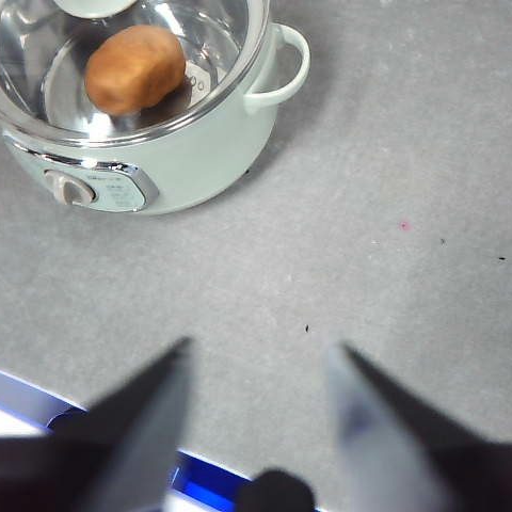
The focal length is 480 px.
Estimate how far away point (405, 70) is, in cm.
51.0
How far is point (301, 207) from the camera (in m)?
0.465
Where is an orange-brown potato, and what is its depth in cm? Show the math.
Pixel: (136, 68)
Endpoints: (87, 92), (180, 46)
Size in pixels = √((180 - 87)² + (92 - 46)²) = 104 px
Physical size ≈ 8.9 cm
Distance = focal length · physical size / size in pixels = 480 · 8.9 / 104 = 41.1 cm
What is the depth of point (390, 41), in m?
0.523
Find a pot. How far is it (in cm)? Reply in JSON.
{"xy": [161, 159], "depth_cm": 36.2}
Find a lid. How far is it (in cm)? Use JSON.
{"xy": [27, 50], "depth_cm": 43.4}
